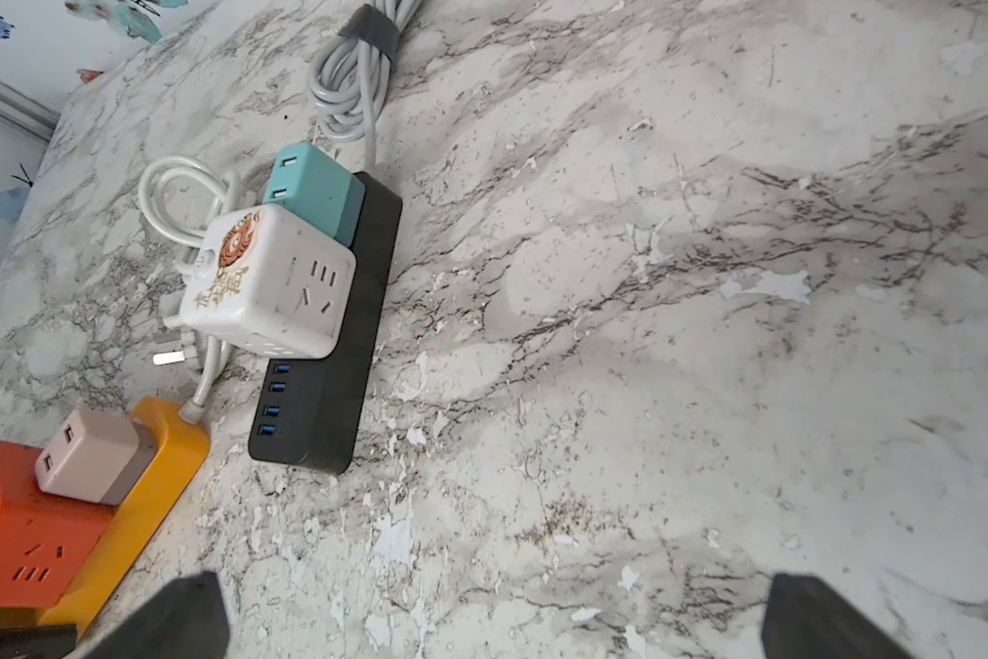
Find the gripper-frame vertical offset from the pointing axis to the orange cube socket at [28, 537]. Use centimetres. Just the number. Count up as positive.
-17.9
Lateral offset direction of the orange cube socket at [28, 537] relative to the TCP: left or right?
left
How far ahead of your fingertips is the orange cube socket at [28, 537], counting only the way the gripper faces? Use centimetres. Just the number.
16.9
